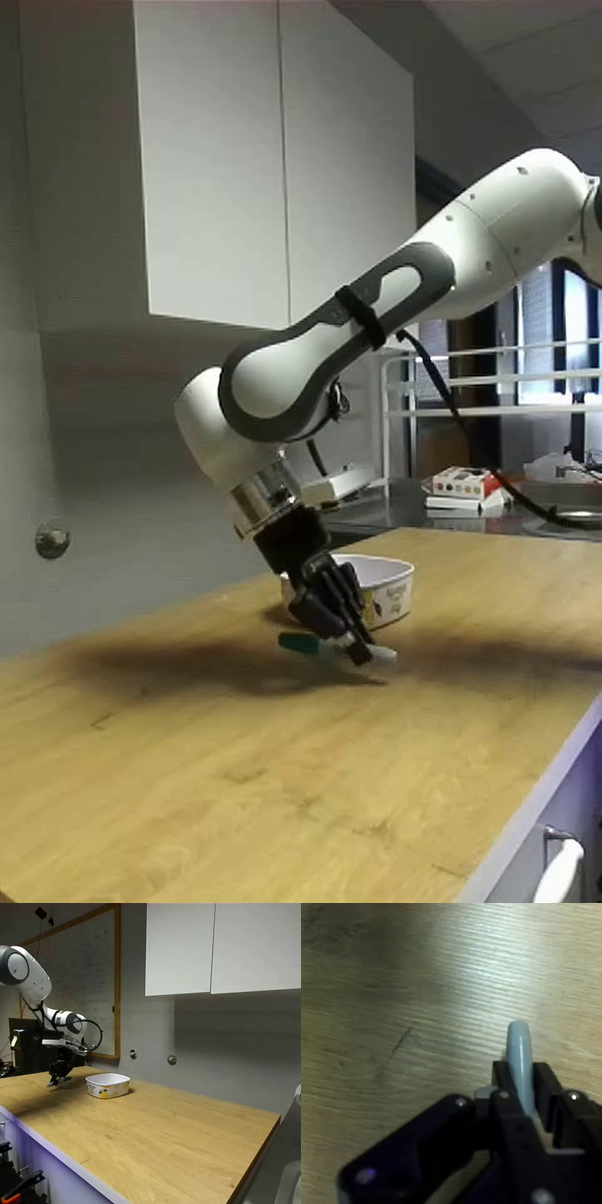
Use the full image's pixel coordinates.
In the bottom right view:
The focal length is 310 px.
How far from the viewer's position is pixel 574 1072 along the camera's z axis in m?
0.20

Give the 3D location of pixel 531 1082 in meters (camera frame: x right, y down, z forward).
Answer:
(0.042, 0.015, 0.162)

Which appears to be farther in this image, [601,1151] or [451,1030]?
[451,1030]

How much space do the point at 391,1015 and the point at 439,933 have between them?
71 mm

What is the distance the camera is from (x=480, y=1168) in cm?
19.1

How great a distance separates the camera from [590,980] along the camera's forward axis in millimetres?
208

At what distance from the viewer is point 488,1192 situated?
81 mm

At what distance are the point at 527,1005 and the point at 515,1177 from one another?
151 mm

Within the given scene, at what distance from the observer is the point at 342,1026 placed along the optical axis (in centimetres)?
21.3

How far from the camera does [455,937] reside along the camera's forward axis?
22.3 centimetres

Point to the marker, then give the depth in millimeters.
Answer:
(519, 1045), 171 millimeters

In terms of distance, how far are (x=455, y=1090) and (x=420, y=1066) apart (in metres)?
0.03

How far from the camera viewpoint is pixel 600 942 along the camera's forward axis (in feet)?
0.70

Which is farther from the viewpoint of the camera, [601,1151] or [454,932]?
[454,932]

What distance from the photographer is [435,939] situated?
22.3 centimetres

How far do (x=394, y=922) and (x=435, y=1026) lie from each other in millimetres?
87

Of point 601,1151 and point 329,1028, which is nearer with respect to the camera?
point 601,1151

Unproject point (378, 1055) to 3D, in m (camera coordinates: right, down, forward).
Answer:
(-0.049, 0.002, 0.207)
